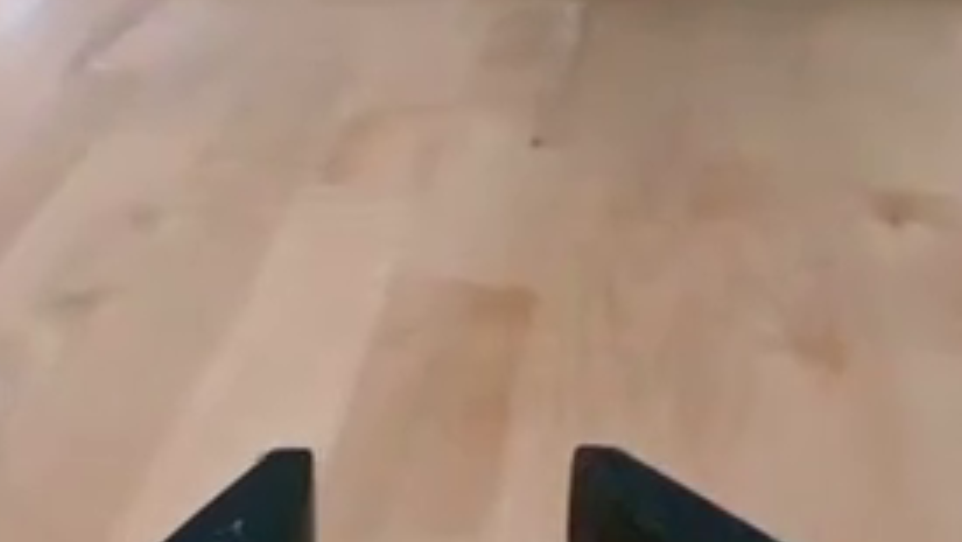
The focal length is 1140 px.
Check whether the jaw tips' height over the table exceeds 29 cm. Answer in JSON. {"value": false}
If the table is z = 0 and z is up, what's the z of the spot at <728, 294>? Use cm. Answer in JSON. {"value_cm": 0.0}
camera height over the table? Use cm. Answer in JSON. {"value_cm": 22.9}
